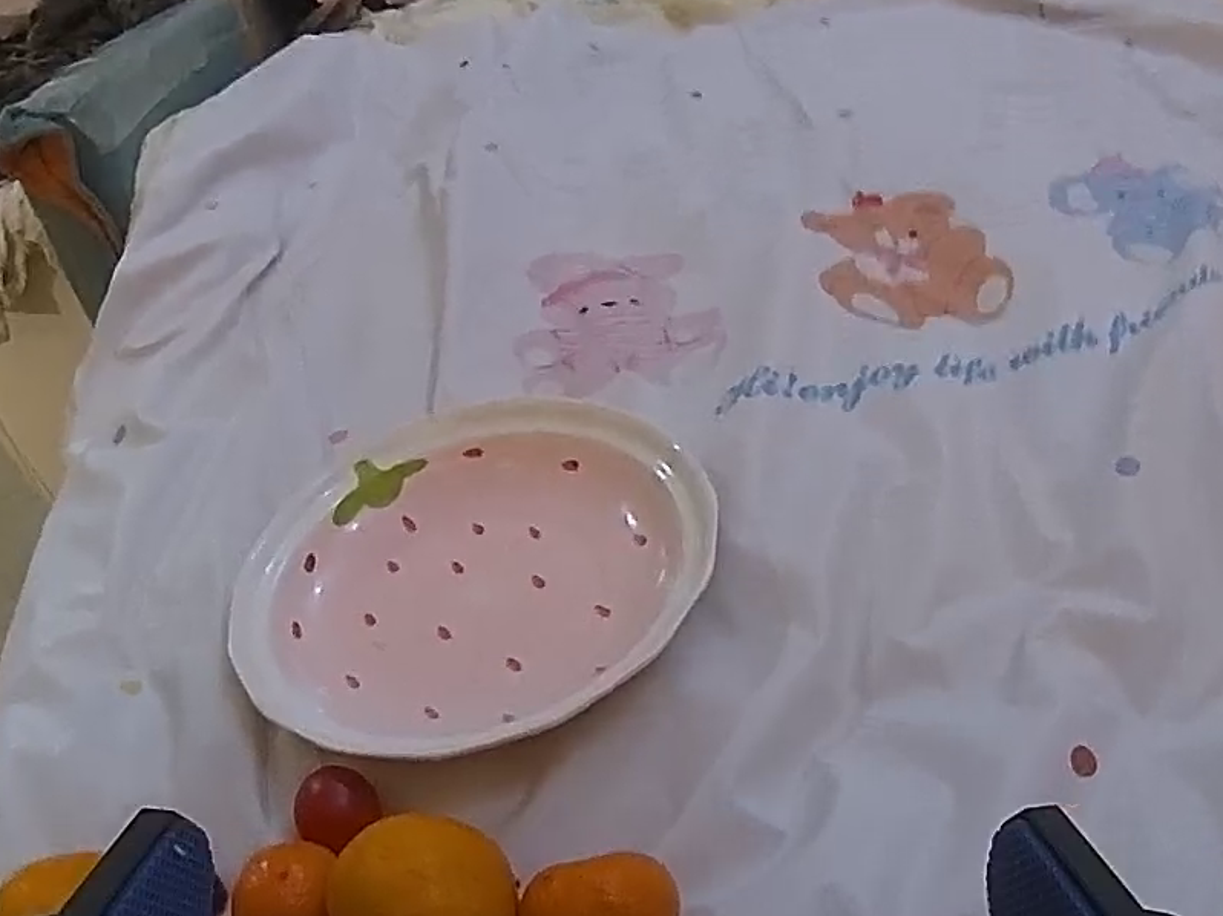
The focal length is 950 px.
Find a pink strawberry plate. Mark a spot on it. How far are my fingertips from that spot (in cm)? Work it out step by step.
Where the fingertips would meet: pixel (608, 809), depth ≈ 12.9 cm
Pink strawberry plate: pixel (474, 578), depth ≈ 39.5 cm
Ahead = object depth - fingertip depth = 39.5 - 12.9 = 26.6 cm
Right of the fingertips ≈ -5.4 cm
Down from the fingertips ≈ -2.4 cm
Total distance = sqrt(ahead^2 + right^2 + down^2) = sqrt(26.6^2 + (-5.4)^2 + (-2.4)^2) = 27.2 cm
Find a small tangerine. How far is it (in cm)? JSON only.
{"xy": [282, 906], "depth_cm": 26.3}
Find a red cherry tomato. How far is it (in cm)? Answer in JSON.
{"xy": [336, 806], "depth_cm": 29.9}
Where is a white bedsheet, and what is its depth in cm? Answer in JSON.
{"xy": [1176, 634], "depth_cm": 28.3}
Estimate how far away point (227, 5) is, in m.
0.83
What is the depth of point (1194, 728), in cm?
25.7
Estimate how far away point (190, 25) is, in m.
0.75
